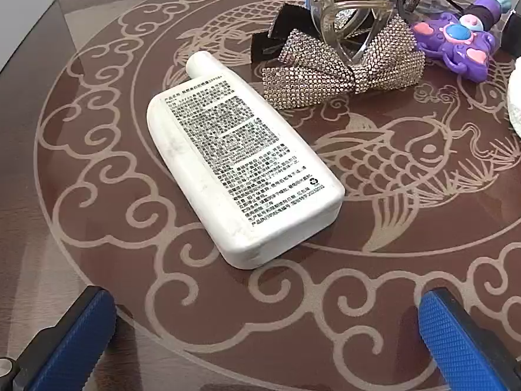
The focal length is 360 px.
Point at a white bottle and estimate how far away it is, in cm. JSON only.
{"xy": [258, 189], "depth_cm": 12.1}
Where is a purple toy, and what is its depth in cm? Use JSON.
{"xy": [461, 43], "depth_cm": 17.9}
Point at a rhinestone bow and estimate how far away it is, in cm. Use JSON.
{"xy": [314, 75], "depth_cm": 15.9}
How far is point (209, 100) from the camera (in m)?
0.15
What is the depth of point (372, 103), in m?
0.17
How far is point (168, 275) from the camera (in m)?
0.12
